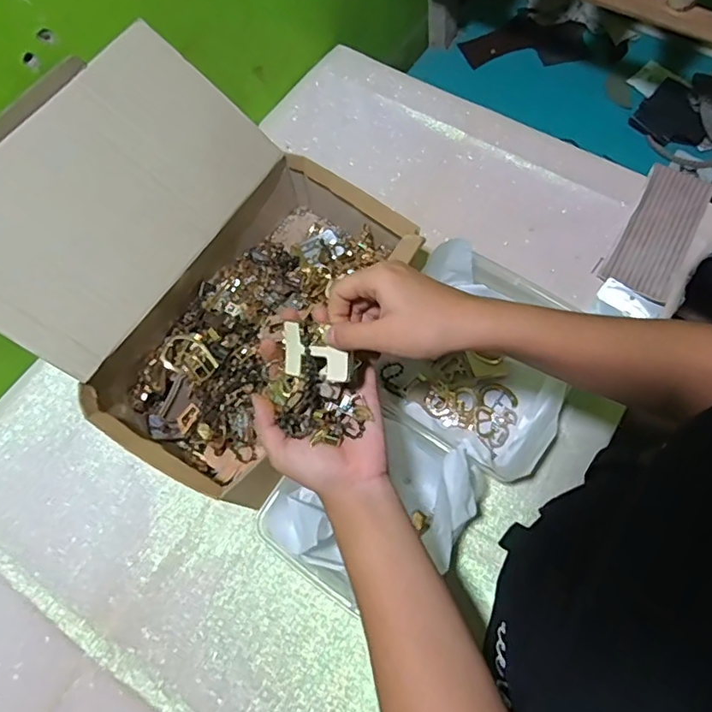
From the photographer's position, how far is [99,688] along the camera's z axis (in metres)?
0.56

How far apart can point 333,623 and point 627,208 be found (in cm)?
57.5

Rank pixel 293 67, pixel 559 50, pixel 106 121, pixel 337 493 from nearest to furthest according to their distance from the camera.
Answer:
pixel 337 493
pixel 106 121
pixel 293 67
pixel 559 50

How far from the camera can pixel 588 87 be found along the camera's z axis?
0.88 metres

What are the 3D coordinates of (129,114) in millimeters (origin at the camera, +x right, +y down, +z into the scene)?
(-225, -247, 544)

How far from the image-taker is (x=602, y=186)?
0.65 m

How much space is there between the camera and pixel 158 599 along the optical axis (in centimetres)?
58.4

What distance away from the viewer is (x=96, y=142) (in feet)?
1.78

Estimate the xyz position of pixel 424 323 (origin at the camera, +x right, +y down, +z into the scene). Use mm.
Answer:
(47, -24, 354)

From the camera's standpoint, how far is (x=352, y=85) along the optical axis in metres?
0.76

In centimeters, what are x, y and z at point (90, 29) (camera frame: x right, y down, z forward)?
(-24.8, -31.0, 50.2)

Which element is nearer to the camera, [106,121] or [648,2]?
[106,121]

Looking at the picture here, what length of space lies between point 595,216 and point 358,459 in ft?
1.52

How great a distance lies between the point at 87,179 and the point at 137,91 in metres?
0.10

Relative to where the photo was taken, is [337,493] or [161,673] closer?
[337,493]

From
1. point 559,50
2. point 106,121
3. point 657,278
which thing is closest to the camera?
point 106,121

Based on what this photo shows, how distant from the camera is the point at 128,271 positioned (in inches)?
22.30

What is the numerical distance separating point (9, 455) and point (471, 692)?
1.789ft

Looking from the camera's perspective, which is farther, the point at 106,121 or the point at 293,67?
the point at 293,67

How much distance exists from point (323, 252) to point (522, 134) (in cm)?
32.2

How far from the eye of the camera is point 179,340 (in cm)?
61.4

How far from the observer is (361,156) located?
726 mm

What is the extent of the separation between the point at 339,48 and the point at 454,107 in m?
0.21
